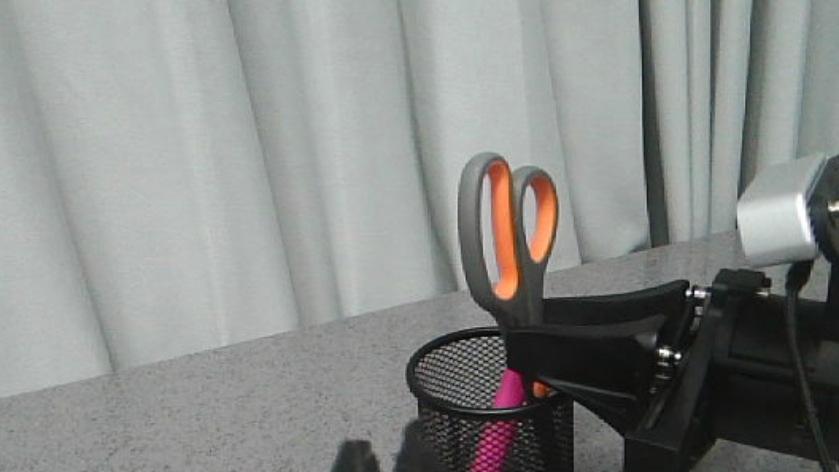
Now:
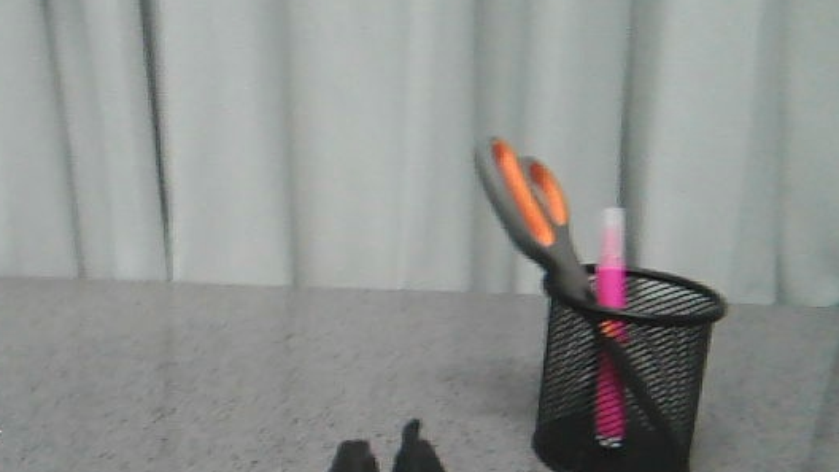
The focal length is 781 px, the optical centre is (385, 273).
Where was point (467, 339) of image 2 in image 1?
[301, 396]
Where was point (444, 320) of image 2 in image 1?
[275, 376]
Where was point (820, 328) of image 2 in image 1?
[622, 284]
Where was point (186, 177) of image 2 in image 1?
out of view
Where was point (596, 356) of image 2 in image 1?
hidden
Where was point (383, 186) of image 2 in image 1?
[181, 248]
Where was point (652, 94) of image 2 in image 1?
[428, 96]
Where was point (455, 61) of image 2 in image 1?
[222, 110]
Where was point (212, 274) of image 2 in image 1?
[17, 383]
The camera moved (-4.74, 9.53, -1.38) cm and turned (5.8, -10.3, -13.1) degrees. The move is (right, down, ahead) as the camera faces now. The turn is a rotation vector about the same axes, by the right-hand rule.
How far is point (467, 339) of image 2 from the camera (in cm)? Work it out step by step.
Match in image 1: (301, 396)
Lens distortion: small
Corrected for the turn = (301, 396) rotated by (-5.8, 10.3, 13.1) degrees = (405, 470)
Shift in y = 470 − 339 = 131 px
Pixels from centre = 470 − 273 = 197 px
Depth = (focal length × move down − pixels from centre × move ahead) / shift = (781 × 9.53 − 197 × (-1.38)) / 131 = (7442.93 − (-271.86)) / 131 = 7714.79 / 131 = 58.9 cm
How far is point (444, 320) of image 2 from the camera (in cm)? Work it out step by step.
Match in image 1: (275, 376)
Lens distortion: small
Corrected for the turn = (275, 376) rotated by (-5.8, 10.3, 13.1) degrees = (385, 444)
Shift in y = 444 − 320 = 124 px
Pixels from centre = 444 − 273 = 171 px
Depth = (focal length × move down − pixels from centre × move ahead) / shift = (781 × 9.53 − 171 × (-1.38)) / 124 = (7442.93 − (-235.98)) / 124 = 7678.91 / 124 = 61.9 cm
